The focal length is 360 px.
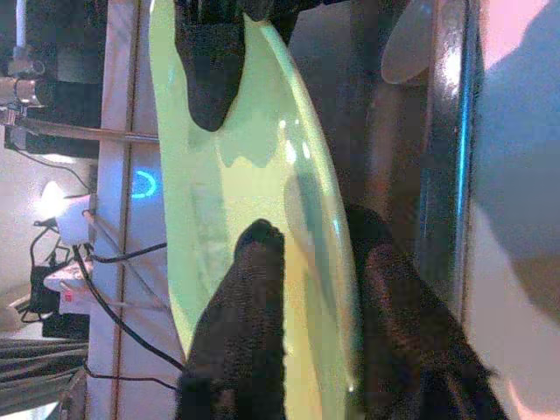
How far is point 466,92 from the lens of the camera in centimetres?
12.8

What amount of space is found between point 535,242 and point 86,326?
0.637 m

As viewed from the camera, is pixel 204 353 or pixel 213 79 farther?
pixel 213 79

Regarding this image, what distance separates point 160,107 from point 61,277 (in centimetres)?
42.1

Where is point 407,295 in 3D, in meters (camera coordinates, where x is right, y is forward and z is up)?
(0.023, 0.066, -0.016)

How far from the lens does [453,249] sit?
0.130m

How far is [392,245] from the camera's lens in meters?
0.076

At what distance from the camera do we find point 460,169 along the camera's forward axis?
129mm

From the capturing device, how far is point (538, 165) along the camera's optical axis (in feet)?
0.352

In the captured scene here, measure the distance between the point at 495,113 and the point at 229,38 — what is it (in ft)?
0.322

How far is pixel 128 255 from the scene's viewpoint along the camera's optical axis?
52.0 cm

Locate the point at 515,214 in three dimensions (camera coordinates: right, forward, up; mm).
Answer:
(74, 113, -1)

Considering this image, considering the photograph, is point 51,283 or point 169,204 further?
point 51,283

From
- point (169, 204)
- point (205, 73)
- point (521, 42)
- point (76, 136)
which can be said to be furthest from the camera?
point (76, 136)

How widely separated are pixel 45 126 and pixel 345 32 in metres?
0.409

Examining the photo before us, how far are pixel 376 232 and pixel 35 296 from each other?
638 millimetres

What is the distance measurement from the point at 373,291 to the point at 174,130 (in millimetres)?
194

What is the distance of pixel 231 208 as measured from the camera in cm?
18.7

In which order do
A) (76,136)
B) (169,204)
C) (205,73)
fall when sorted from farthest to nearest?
(76,136)
(169,204)
(205,73)

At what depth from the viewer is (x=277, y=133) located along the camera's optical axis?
5.27 inches

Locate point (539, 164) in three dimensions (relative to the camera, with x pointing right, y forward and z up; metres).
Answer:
(0.078, 0.107, 0.015)

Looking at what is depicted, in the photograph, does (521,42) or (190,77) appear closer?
(521,42)

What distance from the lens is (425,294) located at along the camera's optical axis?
0.219 feet
